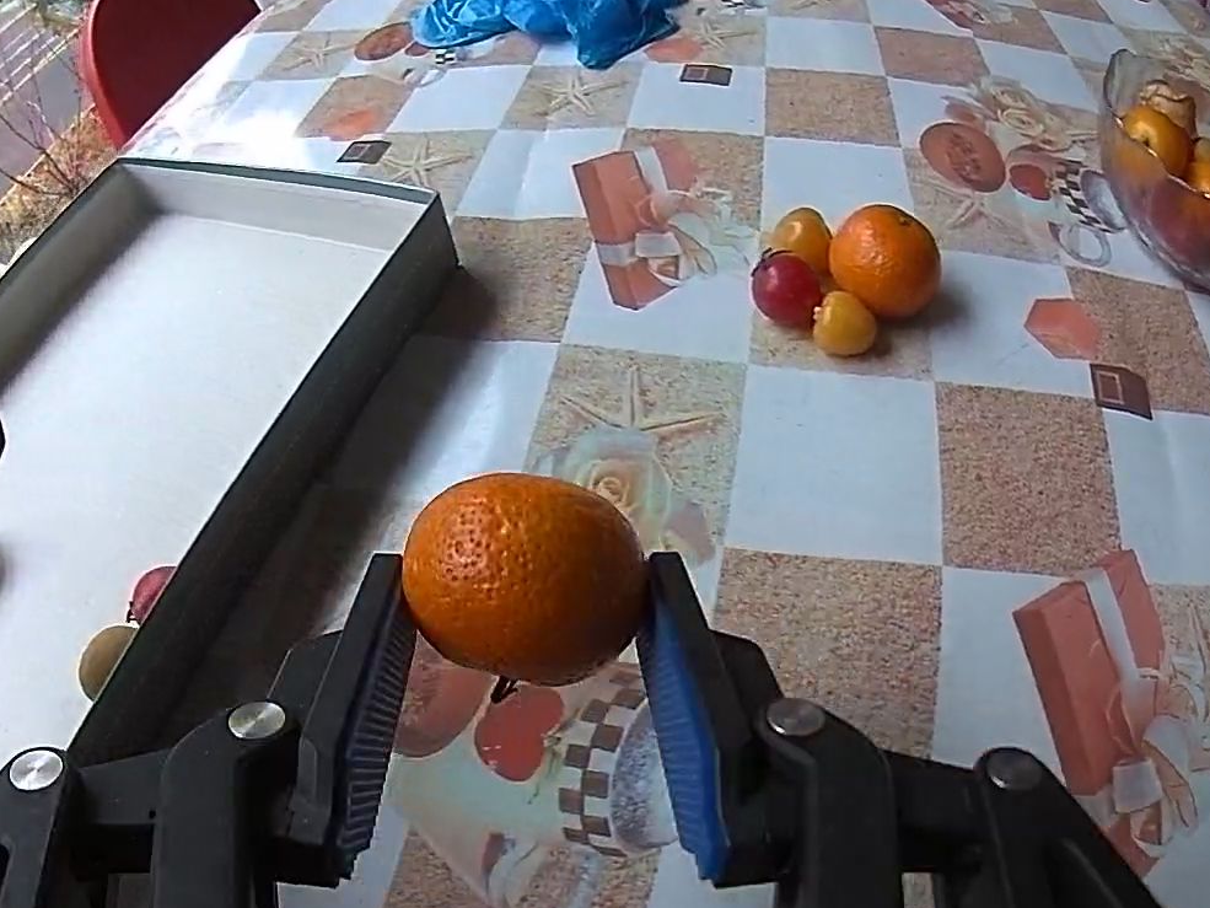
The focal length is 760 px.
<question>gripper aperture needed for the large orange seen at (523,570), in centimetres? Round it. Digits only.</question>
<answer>4</answer>
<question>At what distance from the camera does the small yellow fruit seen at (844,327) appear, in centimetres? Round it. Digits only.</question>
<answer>22</answer>
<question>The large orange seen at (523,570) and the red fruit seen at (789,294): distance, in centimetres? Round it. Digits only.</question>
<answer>17</answer>
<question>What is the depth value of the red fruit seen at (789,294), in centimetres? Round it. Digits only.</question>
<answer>23</answer>
